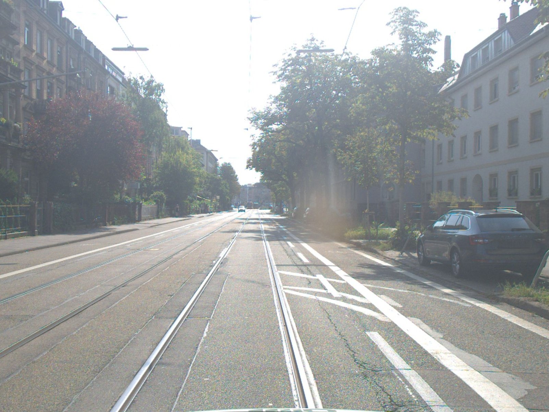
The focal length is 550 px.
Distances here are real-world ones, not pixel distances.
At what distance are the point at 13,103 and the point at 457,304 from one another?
118 ft

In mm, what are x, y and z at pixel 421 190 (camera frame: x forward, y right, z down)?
(52193, 13773, -1369)

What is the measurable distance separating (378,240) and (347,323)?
14.4 metres

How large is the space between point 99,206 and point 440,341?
3473 centimetres

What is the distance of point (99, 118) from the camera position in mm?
35636

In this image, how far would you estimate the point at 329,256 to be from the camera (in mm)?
17782

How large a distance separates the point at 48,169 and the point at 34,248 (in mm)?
23275

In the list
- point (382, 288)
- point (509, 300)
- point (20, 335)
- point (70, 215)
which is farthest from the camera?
point (70, 215)

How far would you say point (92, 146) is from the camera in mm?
35596

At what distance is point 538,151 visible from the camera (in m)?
30.7

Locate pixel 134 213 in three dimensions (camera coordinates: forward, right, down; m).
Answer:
(46.52, -11.80, 0.62)

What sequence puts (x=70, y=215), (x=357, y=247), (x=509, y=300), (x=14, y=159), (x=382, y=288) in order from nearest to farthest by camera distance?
(x=509, y=300) < (x=382, y=288) < (x=357, y=247) < (x=70, y=215) < (x=14, y=159)

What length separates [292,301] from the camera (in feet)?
30.2

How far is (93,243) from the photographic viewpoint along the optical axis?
76.8ft

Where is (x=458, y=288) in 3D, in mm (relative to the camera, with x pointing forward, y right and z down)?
(11186, 3680, 1566)

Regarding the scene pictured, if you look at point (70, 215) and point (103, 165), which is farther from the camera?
point (103, 165)

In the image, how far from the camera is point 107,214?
38711mm

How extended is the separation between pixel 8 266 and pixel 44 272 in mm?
2023

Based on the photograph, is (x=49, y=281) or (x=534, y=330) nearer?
(x=534, y=330)

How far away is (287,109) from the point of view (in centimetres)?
4327

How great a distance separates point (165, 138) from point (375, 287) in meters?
46.3

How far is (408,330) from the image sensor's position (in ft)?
23.0

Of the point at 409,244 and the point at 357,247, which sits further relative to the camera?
the point at 357,247
